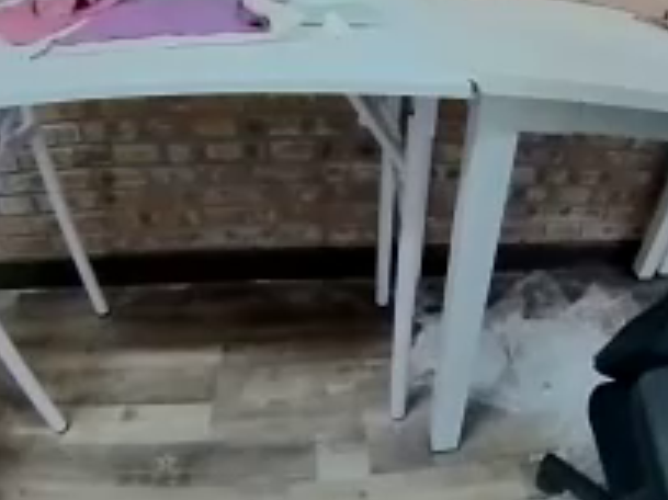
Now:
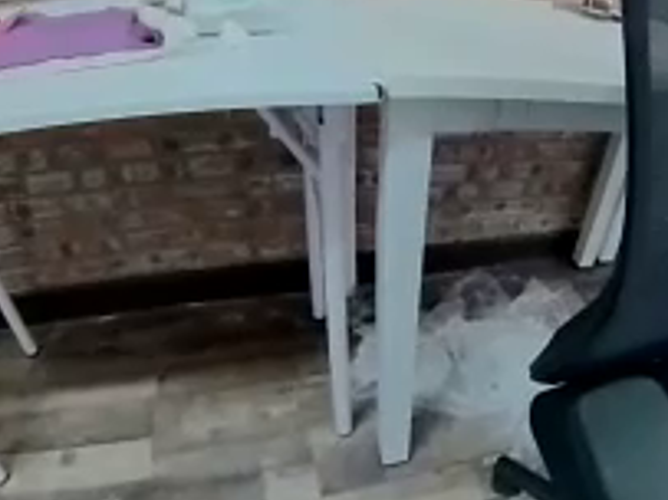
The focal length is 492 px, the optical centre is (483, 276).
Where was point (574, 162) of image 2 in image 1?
[642, 173]
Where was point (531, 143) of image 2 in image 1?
[601, 150]
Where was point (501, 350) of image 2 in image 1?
[557, 350]
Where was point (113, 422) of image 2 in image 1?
[176, 385]
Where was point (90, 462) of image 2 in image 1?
[150, 420]
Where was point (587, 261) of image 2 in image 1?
[646, 273]
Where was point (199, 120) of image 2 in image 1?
[288, 103]
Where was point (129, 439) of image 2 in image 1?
[190, 402]
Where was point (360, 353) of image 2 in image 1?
[420, 341]
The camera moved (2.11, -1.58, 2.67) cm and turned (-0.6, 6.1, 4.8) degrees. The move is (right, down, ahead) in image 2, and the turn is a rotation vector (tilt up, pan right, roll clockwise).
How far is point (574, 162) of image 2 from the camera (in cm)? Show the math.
In image 1: (642, 173)
Lens distortion: small
With the camera's turn undone = (642, 173) rotated by (0.6, -6.1, -4.8) degrees = (577, 160)
Disparity in x = 577 - 574 = 3 px, too small to triangulate
Estimated depth ≈ 134.8 cm
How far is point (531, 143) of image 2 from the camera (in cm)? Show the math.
In image 1: (601, 150)
Lens distortion: small
With the camera's turn undone = (601, 150) rotated by (0.6, -6.1, -4.8) degrees = (536, 140)
Disparity in x = 536 - 531 = 5 px, too small to triangulate
Estimated depth ≈ 125.4 cm
